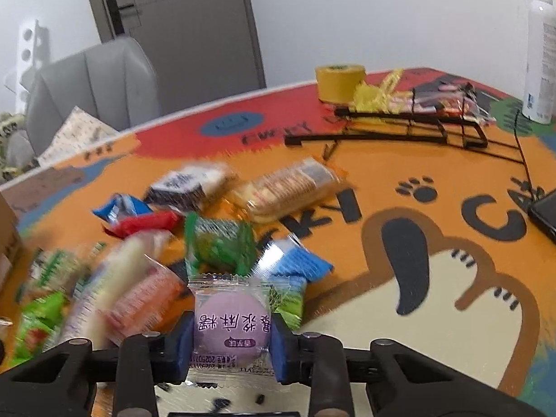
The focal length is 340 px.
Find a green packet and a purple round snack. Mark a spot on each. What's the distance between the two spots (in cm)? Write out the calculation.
Green packet: at (42, 315), depth ≈ 21.1 cm
Purple round snack: at (233, 320), depth ≈ 13.4 cm
Offset in the image plane ≈ 13.9 cm
Depth offset = 21.1 − 13.4 = 7.7 cm
Total distance = √(offset in the image plane² + depth offset²) = √(13.9² + 7.7²) = 15.9 cm
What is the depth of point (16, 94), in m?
1.458
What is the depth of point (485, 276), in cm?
19.2
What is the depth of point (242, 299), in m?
0.139
